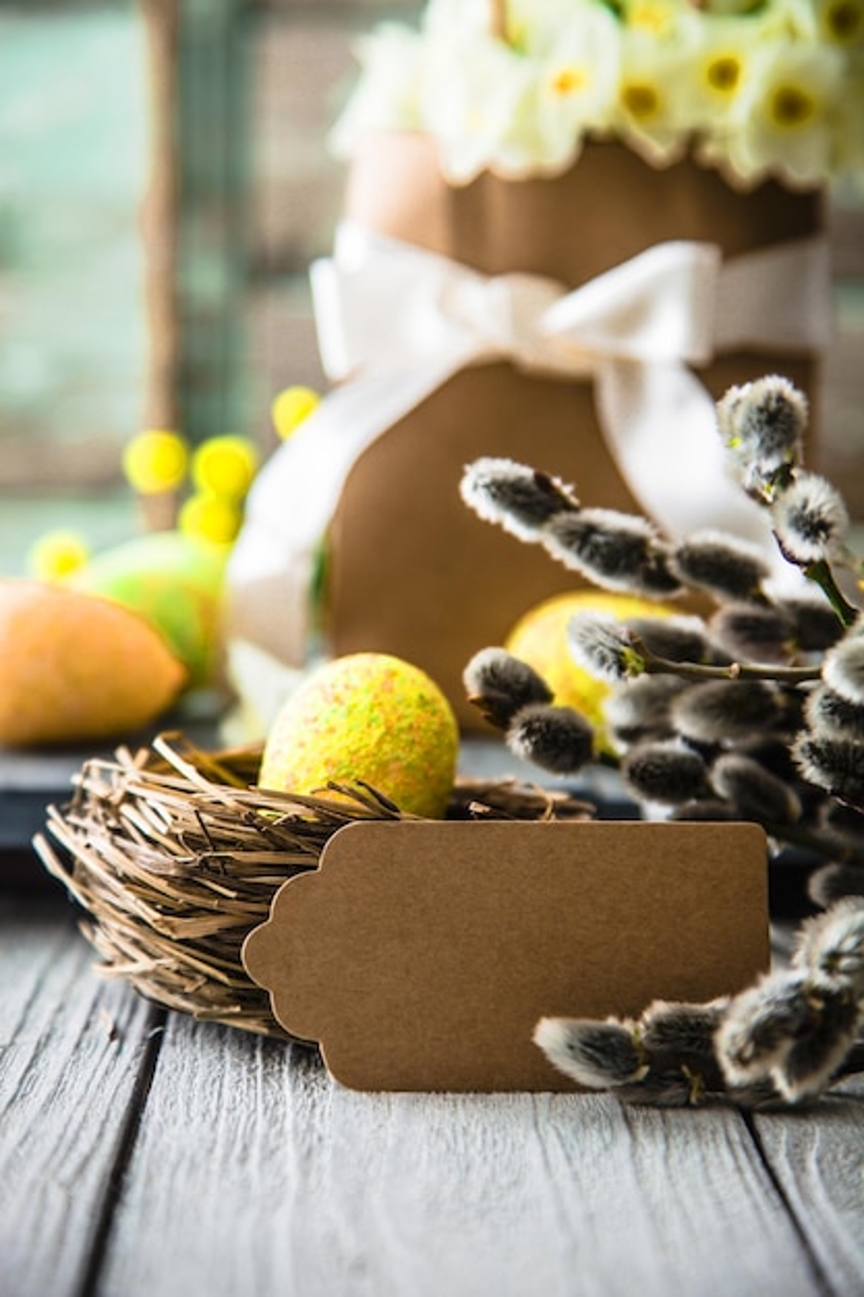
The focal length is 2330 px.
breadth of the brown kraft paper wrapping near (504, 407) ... 130mm
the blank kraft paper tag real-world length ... 91mm
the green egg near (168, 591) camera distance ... 567mm
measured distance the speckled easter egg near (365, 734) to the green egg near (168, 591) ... 154mm
